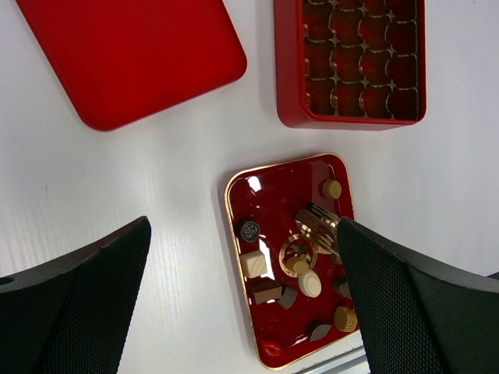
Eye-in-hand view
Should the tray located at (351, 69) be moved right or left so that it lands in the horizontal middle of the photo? left
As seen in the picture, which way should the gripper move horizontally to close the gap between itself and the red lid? left
